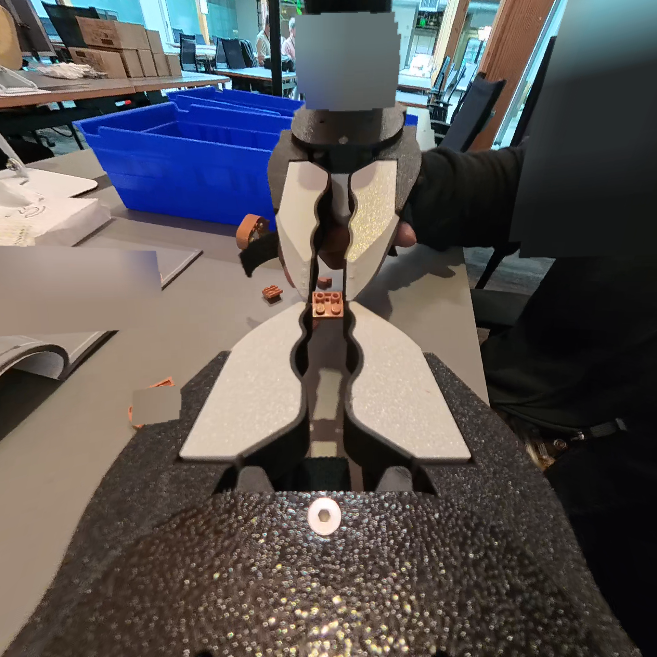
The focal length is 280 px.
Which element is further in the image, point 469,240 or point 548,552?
point 469,240

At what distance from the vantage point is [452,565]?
0.043 meters

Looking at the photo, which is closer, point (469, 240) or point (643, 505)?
point (643, 505)

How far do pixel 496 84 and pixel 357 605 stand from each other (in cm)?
106.5

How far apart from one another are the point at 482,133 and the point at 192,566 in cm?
179.7

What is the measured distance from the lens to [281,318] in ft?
0.367

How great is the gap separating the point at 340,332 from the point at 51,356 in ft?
0.726

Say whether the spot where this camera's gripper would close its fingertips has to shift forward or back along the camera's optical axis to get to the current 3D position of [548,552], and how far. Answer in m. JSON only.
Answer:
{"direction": "back", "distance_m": 0.095}

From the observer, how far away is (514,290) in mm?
1836

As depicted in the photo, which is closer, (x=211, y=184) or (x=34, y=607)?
(x=34, y=607)

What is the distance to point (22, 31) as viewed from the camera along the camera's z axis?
5.995 ft

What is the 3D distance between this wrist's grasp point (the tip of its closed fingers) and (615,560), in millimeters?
242

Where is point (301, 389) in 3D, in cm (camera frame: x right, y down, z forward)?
(-0.8, 1.8, 7.9)

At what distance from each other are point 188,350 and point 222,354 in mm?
161

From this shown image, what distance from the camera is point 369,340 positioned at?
0.100 meters

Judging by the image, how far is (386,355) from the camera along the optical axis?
0.093 m

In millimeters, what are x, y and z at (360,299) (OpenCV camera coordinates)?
(35, -31, 299)

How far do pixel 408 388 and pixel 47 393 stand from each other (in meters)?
0.251

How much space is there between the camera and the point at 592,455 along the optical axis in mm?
198

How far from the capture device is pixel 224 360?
0.090 m

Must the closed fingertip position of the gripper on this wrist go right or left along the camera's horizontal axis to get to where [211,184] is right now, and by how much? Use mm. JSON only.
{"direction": "left", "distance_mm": 147}

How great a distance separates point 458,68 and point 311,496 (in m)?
6.428

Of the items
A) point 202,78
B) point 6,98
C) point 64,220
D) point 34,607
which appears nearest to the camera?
point 34,607

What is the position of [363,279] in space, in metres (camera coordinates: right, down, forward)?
(0.018, -0.026, 0.146)

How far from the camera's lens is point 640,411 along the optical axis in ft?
0.593

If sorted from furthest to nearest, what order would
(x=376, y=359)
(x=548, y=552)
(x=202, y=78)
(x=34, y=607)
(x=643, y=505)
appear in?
1. (x=202, y=78)
2. (x=643, y=505)
3. (x=34, y=607)
4. (x=376, y=359)
5. (x=548, y=552)

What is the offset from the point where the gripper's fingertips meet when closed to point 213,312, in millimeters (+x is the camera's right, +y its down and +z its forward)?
(-111, -4, 123)
